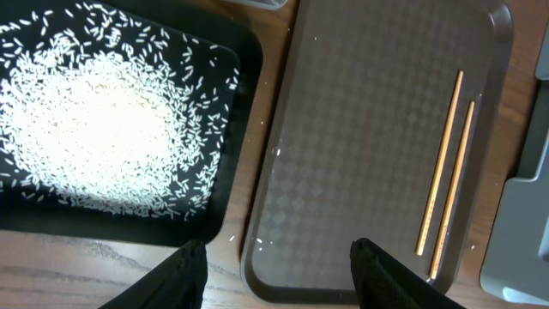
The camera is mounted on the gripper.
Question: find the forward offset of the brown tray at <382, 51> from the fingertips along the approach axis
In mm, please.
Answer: About 260 millimeters.

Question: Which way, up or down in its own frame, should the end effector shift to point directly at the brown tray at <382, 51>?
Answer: Up.

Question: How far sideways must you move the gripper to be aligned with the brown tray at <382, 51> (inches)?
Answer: Right by 4.7 inches.

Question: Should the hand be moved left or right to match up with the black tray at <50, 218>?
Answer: Left.

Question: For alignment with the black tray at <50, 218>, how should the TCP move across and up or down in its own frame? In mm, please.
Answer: Left by 172 millimeters; down by 64 millimeters.

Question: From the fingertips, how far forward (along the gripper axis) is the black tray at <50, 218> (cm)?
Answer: About 9.6 centimeters.

